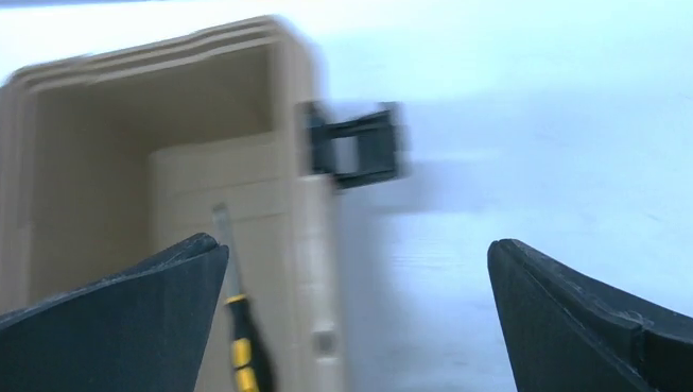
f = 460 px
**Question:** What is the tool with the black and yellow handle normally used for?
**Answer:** It is a screwdriver, used for tightening and loosening screws.

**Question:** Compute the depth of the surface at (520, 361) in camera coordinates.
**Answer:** 0.121 m

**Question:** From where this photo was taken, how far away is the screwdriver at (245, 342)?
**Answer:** 0.430 m

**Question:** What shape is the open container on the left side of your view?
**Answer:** It is a rectangular box shape with rounded corners.

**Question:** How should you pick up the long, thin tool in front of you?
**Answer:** Grip it firmly by its handle.

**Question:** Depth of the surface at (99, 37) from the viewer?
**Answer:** 0.554 m

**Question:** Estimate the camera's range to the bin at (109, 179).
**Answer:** 0.436 m

